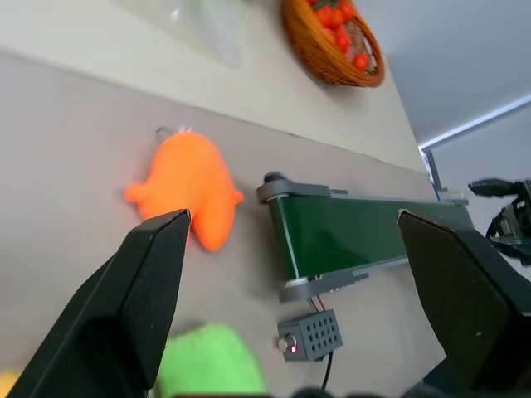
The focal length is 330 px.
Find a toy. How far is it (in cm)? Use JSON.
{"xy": [188, 177], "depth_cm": 26.8}
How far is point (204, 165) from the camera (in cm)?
28.3
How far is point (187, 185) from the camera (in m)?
0.266
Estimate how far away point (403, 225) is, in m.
0.106
